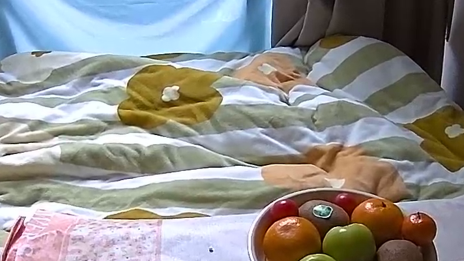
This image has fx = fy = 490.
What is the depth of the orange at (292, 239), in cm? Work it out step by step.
True span ≈ 5.9 cm
Endpoints: (266, 257), (314, 225)
Span in the image = sqrt((314 - 266)^2 + (257 - 225)^2) = 58 px
Distance from the camera = focal length * true span / span in the image = 490 * 5.9 / 58 = 49.8 cm
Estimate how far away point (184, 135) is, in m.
1.075
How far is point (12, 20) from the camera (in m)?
1.562
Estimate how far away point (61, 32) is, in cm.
160.2
